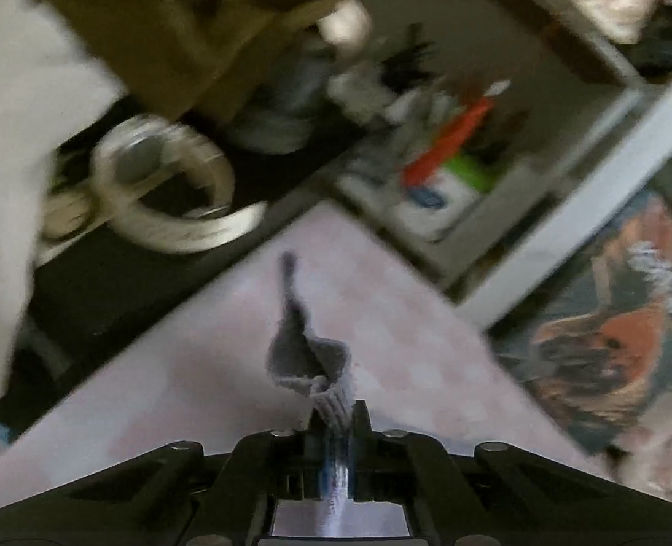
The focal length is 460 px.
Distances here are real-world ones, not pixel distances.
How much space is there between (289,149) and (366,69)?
27.1 centimetres

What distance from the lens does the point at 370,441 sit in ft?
0.34

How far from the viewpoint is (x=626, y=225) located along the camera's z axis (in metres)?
0.37

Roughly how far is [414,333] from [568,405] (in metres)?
0.19

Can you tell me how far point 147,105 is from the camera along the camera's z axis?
23.0 cm

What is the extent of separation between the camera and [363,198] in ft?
1.63

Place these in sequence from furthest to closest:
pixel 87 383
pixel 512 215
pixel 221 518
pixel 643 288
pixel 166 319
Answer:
pixel 512 215 > pixel 643 288 > pixel 166 319 > pixel 87 383 > pixel 221 518

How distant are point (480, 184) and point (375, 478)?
424 millimetres

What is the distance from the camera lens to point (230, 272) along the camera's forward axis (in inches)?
10.95

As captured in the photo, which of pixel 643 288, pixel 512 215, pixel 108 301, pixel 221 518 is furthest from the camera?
pixel 512 215

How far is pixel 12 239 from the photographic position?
0.562 feet

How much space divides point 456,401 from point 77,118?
0.32m

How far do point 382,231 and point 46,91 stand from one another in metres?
0.35

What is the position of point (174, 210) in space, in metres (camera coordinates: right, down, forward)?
(-0.082, -0.033, 0.225)

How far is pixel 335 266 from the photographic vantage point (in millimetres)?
359

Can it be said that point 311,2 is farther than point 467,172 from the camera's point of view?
No

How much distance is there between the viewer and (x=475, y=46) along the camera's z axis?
1.896 ft

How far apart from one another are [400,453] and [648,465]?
19.12 inches

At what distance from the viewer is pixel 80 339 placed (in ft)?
0.60

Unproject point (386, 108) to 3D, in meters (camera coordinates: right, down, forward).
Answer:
(0.062, -0.204, 0.541)

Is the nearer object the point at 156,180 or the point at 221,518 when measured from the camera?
the point at 221,518

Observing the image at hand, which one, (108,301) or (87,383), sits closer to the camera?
(87,383)

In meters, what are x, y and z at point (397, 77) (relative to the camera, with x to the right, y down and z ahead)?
(0.077, -0.249, 0.543)
